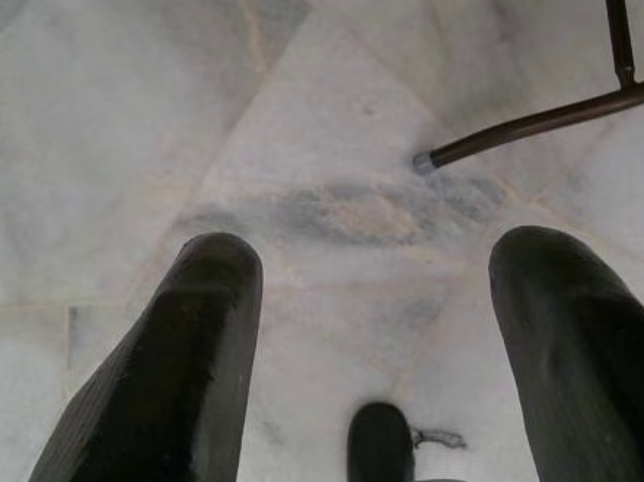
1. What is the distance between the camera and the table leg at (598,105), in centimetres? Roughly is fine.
53 cm
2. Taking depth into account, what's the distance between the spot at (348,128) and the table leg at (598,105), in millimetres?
266 mm
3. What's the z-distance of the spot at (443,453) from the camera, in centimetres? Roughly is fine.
61 cm
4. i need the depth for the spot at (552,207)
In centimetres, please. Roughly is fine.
65 cm
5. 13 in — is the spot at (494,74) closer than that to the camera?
no
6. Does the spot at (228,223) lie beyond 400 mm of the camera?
yes
